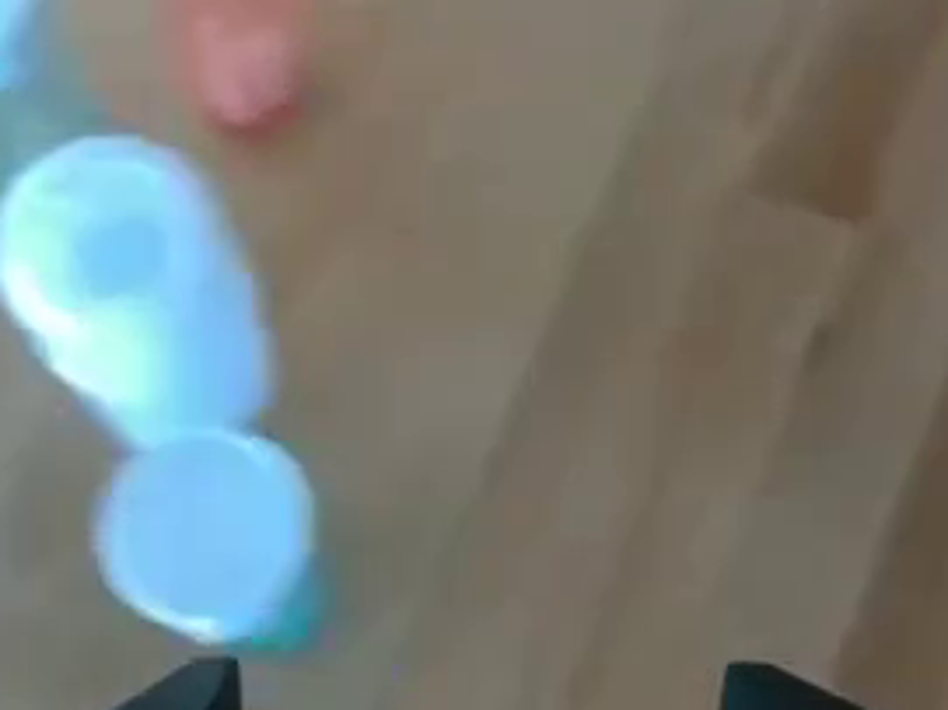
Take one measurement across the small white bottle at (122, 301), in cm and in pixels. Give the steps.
Real size: about 3.3 cm
Edge pixels: (36, 345), (240, 243)
Size in pixels = sqrt((240 - 36)^2 + (345 - 243)^2) = 228 px
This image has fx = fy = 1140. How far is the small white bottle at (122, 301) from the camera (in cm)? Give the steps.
Distance from the camera = focal length * real size / size in pixels = 1140 * 3.3 / 228 = 16.5 cm
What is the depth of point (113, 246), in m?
0.156
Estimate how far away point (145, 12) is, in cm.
22.7
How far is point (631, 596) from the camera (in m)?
0.349
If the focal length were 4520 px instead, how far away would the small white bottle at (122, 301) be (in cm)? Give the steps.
Distance from the camera = focal length * real size / size in pixels = 4520 * 3.3 / 228 = 65.4 cm
